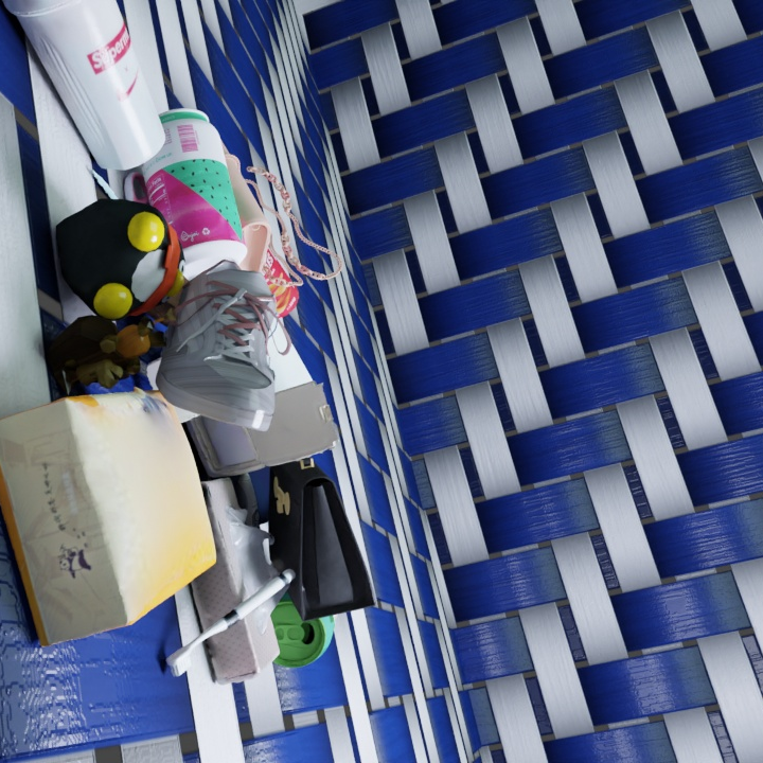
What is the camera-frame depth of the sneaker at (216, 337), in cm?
77.0
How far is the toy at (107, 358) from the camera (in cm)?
72.3
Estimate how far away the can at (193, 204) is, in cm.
101.9
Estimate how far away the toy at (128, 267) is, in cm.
80.4
